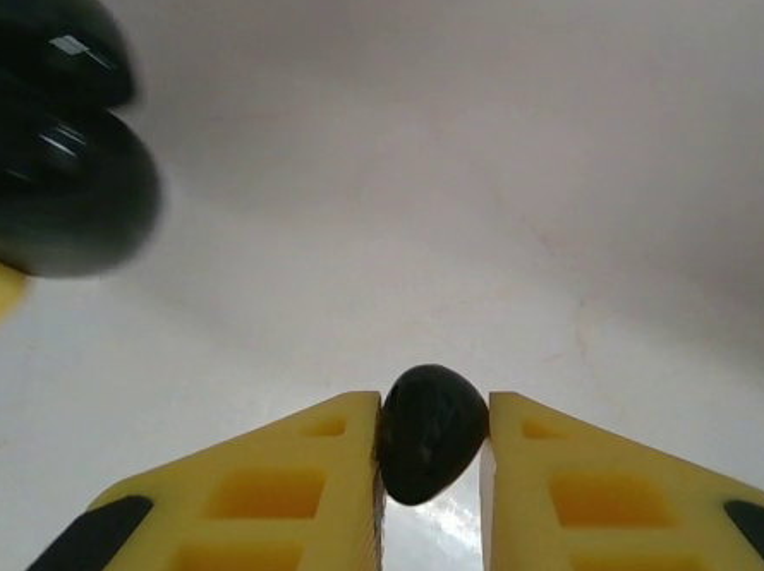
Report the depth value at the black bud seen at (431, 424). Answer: Depth: 8.0 centimeters.
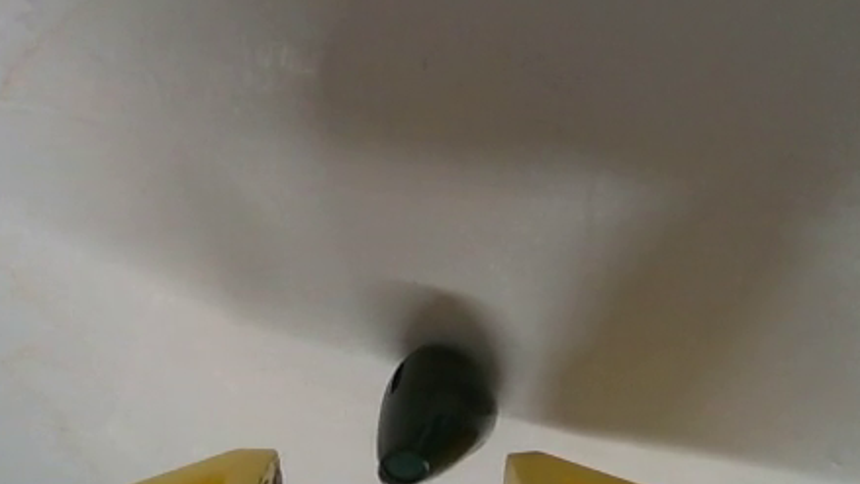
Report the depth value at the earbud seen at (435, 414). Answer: Depth: 8.7 centimeters.
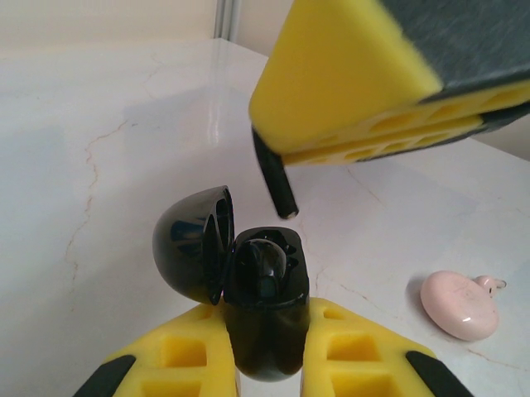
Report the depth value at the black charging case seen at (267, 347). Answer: Depth: 7.4 centimeters.
